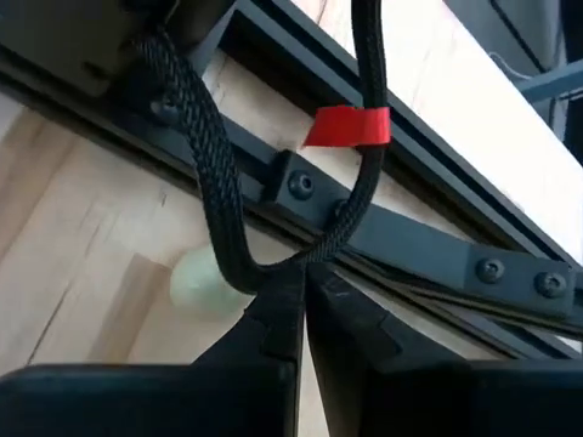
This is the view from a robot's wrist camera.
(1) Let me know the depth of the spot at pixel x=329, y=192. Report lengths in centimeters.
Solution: It's about 12.9 cm away.
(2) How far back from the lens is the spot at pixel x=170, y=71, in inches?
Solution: 2.9 in.
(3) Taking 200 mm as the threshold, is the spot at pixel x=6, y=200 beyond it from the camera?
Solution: Nope
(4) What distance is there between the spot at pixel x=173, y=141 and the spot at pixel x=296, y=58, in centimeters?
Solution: Looks like 5.7 cm.
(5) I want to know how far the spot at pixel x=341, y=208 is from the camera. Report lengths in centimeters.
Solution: Maybe 12.7 cm.
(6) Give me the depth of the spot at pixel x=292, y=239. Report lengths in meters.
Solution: Around 0.149 m.
